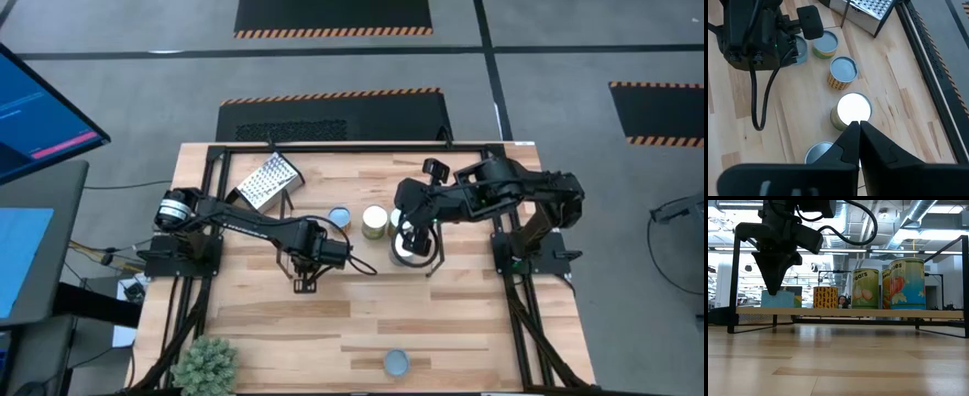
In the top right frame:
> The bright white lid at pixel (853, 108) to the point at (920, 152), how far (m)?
0.280 meters
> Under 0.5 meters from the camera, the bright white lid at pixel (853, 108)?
Yes
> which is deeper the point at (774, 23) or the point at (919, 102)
The point at (919, 102)
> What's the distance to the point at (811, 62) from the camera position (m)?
0.446 meters
